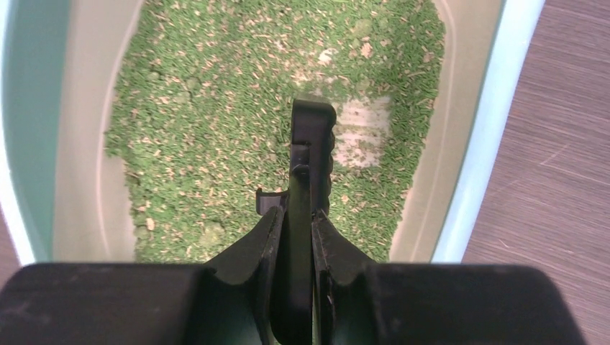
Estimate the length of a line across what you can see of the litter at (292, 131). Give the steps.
Physical size ≈ 30.5 cm
Edge pixels: (108, 131), (426, 131)
Apparent size = 426 - 108 = 318 px
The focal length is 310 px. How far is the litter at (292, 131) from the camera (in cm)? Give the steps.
Distance = focal length × physical size / apparent size = 310 × 30.5 / 318 = 29.7 cm
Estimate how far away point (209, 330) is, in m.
0.048
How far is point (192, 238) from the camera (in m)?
0.344
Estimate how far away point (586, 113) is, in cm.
27.8
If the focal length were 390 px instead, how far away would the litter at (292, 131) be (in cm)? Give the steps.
Distance = focal length × physical size / apparent size = 390 × 30.5 / 318 = 37.4 cm
